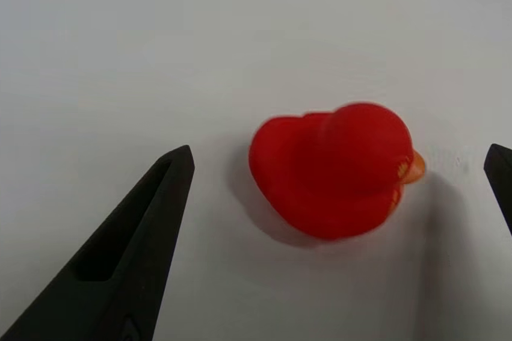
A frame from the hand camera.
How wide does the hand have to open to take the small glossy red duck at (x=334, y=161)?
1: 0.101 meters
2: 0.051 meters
2
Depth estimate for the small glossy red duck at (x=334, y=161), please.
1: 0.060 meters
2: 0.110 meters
2
